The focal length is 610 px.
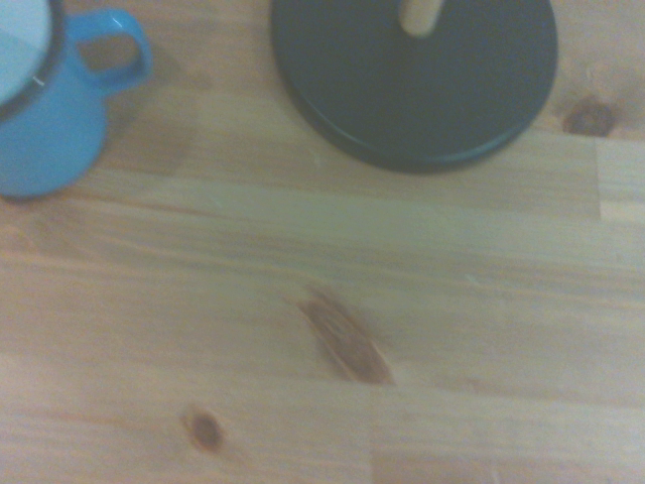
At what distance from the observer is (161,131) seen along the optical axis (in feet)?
1.065

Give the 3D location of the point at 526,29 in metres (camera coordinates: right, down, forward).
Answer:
(0.113, -0.120, 0.336)

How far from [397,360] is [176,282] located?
115 millimetres

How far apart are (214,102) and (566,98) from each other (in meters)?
0.197

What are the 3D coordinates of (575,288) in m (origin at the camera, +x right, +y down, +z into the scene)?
(0.132, 0.020, 0.316)

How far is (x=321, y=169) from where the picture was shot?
1.065 feet

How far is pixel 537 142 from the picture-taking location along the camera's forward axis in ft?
1.108

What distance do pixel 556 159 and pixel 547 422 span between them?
0.460 ft

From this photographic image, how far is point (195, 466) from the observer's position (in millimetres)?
278

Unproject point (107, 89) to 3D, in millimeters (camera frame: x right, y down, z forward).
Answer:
(-101, -76, 291)

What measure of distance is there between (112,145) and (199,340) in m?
0.113

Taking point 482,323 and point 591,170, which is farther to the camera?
point 591,170

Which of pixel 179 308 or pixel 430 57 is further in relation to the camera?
pixel 430 57

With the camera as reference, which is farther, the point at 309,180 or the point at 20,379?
the point at 309,180

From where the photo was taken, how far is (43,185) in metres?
0.291

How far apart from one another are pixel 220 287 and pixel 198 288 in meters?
0.011

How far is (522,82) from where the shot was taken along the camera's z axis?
328 millimetres

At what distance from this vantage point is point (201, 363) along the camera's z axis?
0.956ft

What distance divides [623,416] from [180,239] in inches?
9.24

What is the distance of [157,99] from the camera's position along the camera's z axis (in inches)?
12.96

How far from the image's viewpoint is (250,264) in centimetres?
30.8
